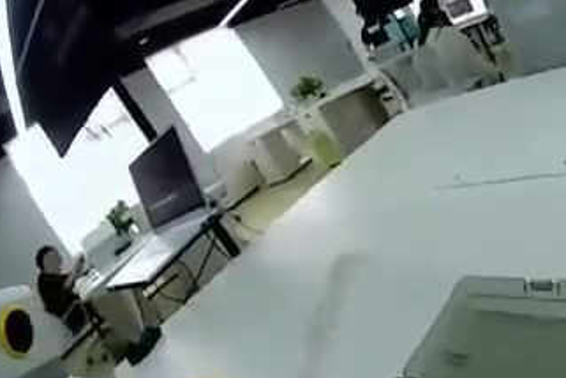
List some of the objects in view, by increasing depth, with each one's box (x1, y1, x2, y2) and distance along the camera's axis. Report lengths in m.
1. white desk: [74, 210, 240, 341]; 0.936 m
2. black monitor: [130, 127, 205, 228]; 0.984 m
3. white chair: [423, 26, 499, 92]; 1.899 m
4. white chair: [377, 44, 464, 108]; 2.087 m
5. green potted plant: [106, 200, 134, 237]; 2.671 m
6. white desk: [294, 71, 391, 159]; 4.005 m
7. green potted plant: [291, 76, 324, 104]; 4.366 m
8. white desk: [249, 111, 307, 185]; 4.632 m

